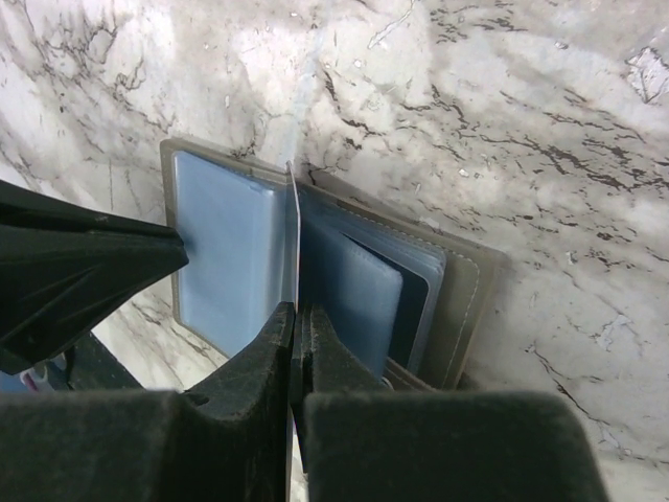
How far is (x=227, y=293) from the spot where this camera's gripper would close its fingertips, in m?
0.070

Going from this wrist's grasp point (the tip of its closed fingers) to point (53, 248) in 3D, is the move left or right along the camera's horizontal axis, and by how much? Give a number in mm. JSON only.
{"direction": "left", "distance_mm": 93}

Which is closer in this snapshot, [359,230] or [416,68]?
[416,68]

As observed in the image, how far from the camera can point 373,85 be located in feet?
0.477

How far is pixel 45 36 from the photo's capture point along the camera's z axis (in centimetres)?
25.6

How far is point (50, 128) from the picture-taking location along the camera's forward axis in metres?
0.284

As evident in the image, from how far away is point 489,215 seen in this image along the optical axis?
5.34 inches

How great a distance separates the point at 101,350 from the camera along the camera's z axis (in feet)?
1.112

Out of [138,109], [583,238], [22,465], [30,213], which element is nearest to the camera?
[22,465]

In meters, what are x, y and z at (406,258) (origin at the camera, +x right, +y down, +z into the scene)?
(0.023, 0.003, 0.150)

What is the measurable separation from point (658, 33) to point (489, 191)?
0.052 metres

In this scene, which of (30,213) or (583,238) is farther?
(30,213)

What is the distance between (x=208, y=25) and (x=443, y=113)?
0.106 meters

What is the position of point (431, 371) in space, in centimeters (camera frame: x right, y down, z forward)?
(3.4, 4.3, 16.1)

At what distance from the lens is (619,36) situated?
10.6 cm

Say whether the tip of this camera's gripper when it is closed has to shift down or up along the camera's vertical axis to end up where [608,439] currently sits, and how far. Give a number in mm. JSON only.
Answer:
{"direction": "down", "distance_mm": 36}

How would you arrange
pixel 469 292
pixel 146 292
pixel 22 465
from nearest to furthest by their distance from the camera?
pixel 22 465, pixel 469 292, pixel 146 292

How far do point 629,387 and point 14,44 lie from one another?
0.367m

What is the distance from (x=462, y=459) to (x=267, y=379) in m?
0.056

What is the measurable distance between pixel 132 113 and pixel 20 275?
101 mm

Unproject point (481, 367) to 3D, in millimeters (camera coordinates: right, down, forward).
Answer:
(49, 39, 152)

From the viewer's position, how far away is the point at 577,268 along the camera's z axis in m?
0.125

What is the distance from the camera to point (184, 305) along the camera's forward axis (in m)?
0.233

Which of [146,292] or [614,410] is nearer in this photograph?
[614,410]

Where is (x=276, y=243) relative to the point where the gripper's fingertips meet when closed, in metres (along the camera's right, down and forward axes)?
(-0.012, -0.022, 0.033)

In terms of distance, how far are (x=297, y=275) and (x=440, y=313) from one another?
2.08 inches

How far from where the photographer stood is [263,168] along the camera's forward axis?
7.24 inches
